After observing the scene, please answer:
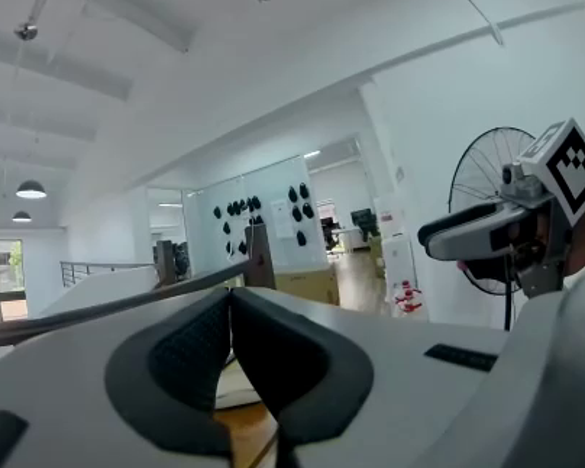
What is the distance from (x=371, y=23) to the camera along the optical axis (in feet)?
3.879

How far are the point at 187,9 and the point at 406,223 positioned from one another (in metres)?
3.279

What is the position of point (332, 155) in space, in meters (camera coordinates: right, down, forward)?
(1.134, -2.040, 5.768)

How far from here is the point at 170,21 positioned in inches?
55.71

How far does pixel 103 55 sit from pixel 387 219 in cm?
399.5

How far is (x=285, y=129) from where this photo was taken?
3.533m

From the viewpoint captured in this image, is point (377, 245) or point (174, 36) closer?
point (174, 36)

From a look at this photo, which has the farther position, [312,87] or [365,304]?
[365,304]

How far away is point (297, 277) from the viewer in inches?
126.35

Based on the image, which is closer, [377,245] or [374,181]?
[374,181]

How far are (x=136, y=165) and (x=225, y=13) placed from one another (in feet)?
7.298

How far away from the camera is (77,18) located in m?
0.797

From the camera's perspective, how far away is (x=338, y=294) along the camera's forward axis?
3.341 meters

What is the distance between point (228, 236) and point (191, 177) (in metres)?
1.490

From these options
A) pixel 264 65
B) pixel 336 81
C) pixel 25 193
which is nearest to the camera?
pixel 336 81

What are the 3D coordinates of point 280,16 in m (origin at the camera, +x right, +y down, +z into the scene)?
(0.031, -1.898, 1.385)

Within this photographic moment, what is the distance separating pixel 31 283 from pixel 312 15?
7968 millimetres

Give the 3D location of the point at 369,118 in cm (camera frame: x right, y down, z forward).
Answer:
(120.8, -160.4, 296.1)

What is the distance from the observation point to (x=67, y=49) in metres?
1.067

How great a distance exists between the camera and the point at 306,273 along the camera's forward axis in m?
3.183

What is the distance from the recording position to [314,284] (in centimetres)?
316.4

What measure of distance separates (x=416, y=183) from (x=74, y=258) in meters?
6.879

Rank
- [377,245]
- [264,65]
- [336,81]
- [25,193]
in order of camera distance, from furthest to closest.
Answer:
1. [377,245]
2. [25,193]
3. [264,65]
4. [336,81]
